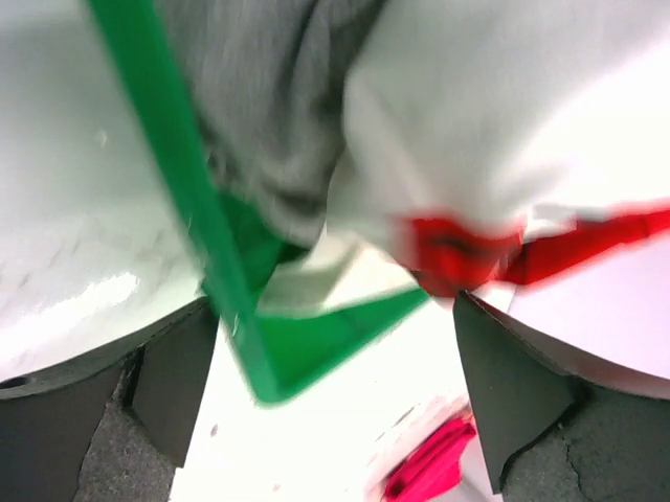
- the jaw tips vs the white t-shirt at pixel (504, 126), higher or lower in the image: lower
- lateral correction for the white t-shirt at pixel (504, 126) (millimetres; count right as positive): 46
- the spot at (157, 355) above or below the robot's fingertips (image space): below
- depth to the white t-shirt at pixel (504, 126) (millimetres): 110
